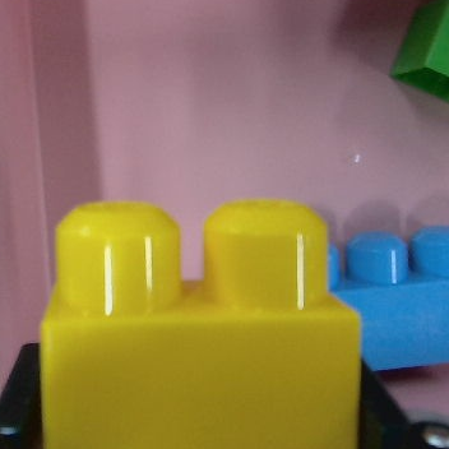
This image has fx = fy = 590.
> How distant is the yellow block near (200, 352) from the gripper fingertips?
approx 1.5 in
